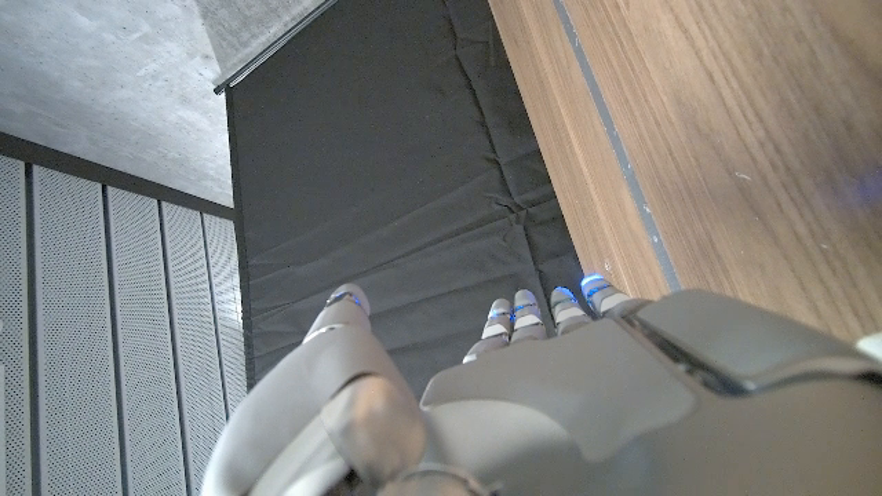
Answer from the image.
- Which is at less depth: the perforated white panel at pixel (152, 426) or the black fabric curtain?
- The black fabric curtain.
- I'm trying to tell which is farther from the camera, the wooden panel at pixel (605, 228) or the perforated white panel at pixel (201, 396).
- The perforated white panel.
